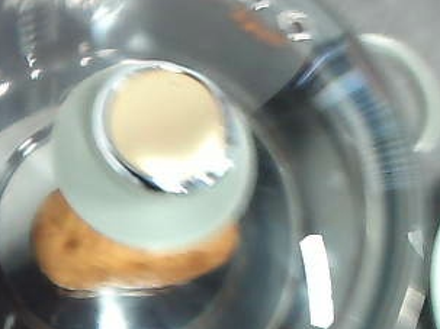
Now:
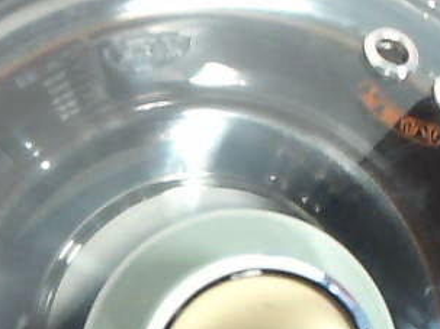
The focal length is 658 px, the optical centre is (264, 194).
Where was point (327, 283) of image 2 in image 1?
[209, 85]
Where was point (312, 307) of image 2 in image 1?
[200, 94]
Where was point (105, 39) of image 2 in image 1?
out of view
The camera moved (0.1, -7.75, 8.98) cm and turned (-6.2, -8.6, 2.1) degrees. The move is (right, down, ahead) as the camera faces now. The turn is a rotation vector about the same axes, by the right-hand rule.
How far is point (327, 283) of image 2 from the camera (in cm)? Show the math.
Same point in image 1: (209, 85)
Lens distortion: small
Without the rotation = (209, 85) rotated by (6.2, 8.6, -2.1) degrees = (303, 11)
Disparity in y = 11 - 283 = -272 px
Pixels from centre = 11 - 194 = -183 px
Depth = (focal length * move down - pixels from centre * move ahead) / disparity = (658 * (-7.75) - (-183) * 8.98) / (-272) = (-5099.5 - (-1643.34)) / (-272) = -3456.16 / (-272) = 12.7 cm
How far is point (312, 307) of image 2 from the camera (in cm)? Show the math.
Same point in image 1: (200, 94)
Lens distortion: small
Without the rotation = (200, 94) rotated by (6.2, 8.6, -2.1) degrees = (294, 21)
Disparity in y = 21 - 307 = -286 px
Pixels from centre = 21 - 194 = -173 px
Depth = (focal length * move down - pixels from centre * move ahead) / disparity = (658 * (-7.75) - (-173) * 8.98) / (-286) = (-5099.5 - (-1553.54)) / (-286) = -3545.96 / (-286) = 12.4 cm
